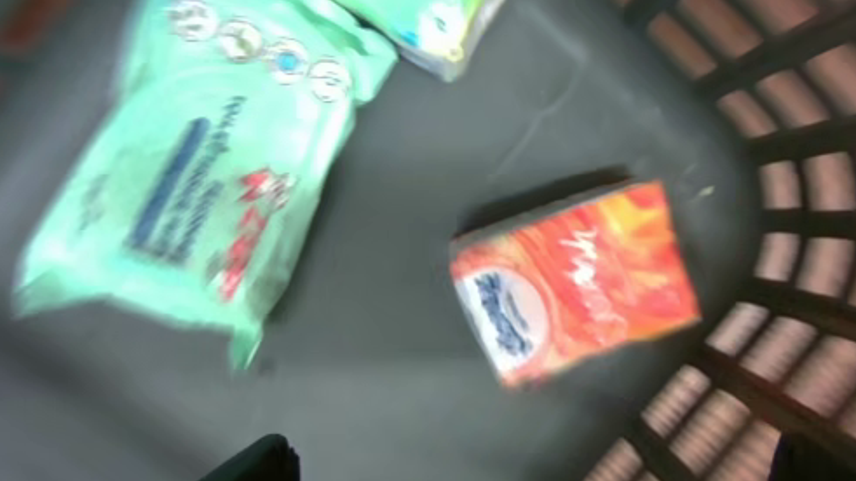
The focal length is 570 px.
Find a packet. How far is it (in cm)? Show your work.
Pixel: (169, 236)
Edges: (105, 122), (311, 216)
Apparent span = sqrt((311 - 105)^2 + (216 - 122)^2) = 226 px
Actual span ≈ 6.8 cm
Depth = focal length * actual span / apparent span = 570 * 6.8 / 226 = 17.2 cm
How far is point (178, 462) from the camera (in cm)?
20.9
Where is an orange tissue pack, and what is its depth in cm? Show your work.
Pixel: (572, 284)
Edges: (469, 318), (678, 251)
Apparent span = sqrt((678 - 469)^2 + (318 - 251)^2) = 219 px
Actual span ≈ 7.2 cm
Depth = focal length * actual span / apparent span = 570 * 7.2 / 219 = 18.7 cm
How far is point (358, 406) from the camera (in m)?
0.214
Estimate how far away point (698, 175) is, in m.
0.215
